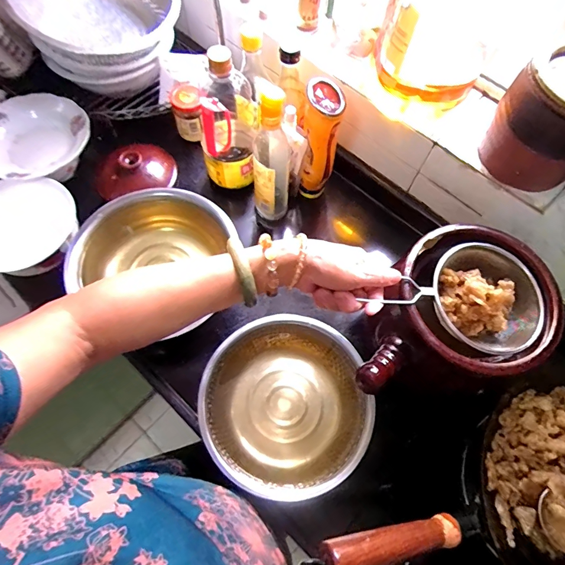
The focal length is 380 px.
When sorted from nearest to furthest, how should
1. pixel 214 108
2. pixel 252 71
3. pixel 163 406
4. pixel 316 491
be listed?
1. pixel 316 491
2. pixel 214 108
3. pixel 252 71
4. pixel 163 406

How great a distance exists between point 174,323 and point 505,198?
0.517m

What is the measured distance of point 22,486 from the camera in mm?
207

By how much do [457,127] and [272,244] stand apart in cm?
41.0

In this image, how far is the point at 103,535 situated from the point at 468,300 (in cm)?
43.0

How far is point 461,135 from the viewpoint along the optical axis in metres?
0.595

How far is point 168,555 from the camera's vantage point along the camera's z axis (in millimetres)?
235

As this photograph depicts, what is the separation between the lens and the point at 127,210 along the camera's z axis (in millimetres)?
645

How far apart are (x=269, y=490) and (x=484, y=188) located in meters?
0.540

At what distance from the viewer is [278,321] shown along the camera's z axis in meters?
0.580

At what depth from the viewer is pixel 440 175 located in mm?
633

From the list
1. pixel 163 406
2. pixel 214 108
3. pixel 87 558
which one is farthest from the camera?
pixel 163 406

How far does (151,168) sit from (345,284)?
523mm

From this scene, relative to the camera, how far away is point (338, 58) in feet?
2.175

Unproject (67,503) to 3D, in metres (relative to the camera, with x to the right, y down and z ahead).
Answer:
(-0.124, 0.128, 0.219)

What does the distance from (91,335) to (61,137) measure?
566mm

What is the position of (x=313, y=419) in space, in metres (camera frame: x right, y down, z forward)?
(0.048, 0.212, 0.587)

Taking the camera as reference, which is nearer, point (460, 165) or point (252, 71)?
point (460, 165)

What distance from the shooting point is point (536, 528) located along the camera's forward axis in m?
0.482

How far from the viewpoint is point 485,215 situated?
2.013ft

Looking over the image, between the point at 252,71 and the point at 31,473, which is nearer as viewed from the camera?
the point at 31,473

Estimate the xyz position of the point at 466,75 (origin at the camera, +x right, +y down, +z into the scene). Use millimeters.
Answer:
(266, -299, 549)

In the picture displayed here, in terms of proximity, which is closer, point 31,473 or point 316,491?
point 31,473
